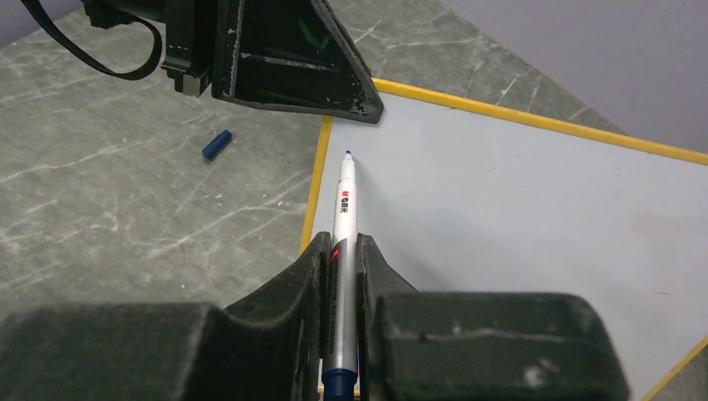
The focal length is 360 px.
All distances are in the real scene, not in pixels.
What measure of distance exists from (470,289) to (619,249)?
4.40 inches

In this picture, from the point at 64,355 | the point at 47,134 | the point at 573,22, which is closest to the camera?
the point at 64,355

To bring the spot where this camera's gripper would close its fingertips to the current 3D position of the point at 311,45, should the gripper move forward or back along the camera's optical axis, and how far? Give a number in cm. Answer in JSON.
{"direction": "forward", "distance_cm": 2.4}

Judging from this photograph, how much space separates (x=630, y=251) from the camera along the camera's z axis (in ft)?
0.867

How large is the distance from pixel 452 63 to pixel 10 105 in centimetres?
56.6

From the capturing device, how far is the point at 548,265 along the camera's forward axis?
26.9 cm

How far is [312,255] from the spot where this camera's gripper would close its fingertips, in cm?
3.1

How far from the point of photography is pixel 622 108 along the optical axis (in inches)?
22.22

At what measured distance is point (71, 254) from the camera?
35.1 cm

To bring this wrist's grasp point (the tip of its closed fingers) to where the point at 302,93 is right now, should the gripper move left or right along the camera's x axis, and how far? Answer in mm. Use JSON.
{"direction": "left", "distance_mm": 24}

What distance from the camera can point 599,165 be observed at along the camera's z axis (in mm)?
233

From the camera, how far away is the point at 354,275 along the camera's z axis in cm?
12.8

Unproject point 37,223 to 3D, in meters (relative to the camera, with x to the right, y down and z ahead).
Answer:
(-0.320, 0.024, 0.355)

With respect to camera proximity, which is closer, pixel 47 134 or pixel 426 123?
pixel 426 123

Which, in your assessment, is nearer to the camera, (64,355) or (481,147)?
(64,355)

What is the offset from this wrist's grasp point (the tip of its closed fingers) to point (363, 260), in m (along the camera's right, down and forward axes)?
(0.007, 0.000, -0.036)

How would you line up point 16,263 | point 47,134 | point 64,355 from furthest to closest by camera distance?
point 47,134 > point 16,263 > point 64,355

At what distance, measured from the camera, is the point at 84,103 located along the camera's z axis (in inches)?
16.29

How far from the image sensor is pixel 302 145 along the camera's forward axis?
1.478ft

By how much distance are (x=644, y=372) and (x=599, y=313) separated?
3.91 inches

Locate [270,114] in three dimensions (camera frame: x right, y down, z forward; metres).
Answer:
(-0.114, -0.107, 0.459)

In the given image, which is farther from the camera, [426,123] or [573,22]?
[573,22]

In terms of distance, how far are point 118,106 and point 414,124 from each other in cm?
38.1

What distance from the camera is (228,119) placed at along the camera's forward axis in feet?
1.455

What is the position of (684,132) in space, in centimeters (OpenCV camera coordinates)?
(48.5, -10.0, 53.6)

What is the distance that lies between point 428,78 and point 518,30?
0.181m

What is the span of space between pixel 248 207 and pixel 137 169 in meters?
0.128
